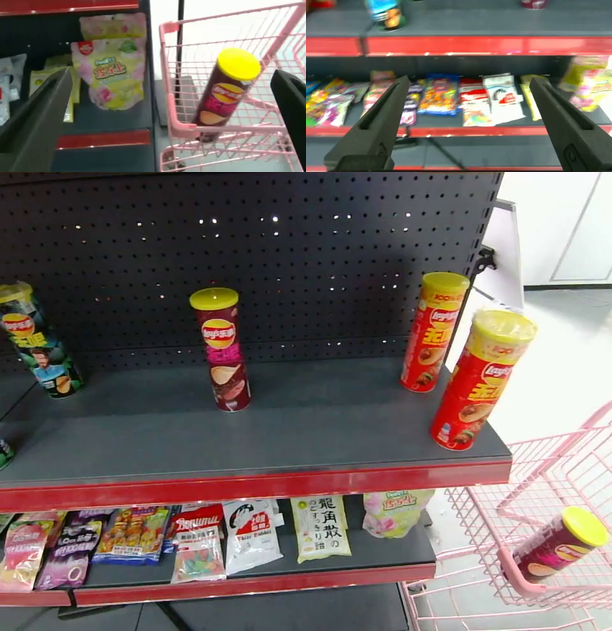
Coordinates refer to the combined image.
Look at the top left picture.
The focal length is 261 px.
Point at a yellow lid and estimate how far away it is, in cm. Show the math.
Pixel: (239, 64)
Endpoints: (218, 57), (259, 71)
Size in pixels = √((259 − 218)² + (71 − 57)²) = 43 px
Real size ≈ 6.5 cm
Distance = focal length × real size / size in pixels = 261 × 6.5 / 43 = 39.5 cm
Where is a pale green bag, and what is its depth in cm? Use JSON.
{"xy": [107, 58], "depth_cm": 62.6}
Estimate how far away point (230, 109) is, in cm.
44.8
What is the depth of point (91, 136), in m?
0.678
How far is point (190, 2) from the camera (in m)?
1.924
